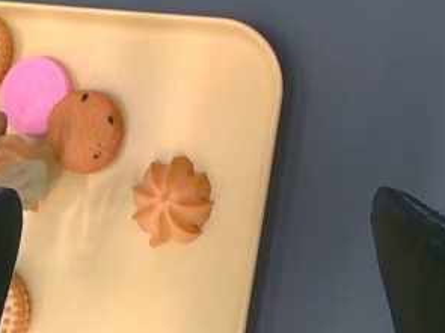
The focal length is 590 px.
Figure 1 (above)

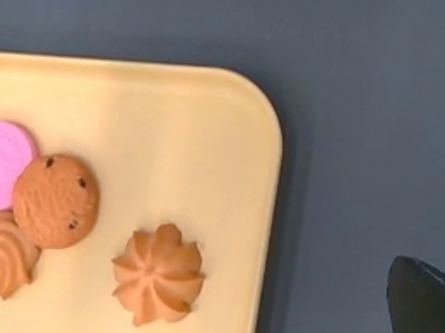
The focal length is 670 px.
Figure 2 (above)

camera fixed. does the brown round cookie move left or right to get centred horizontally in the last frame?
Right.
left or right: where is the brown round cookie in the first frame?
Left.
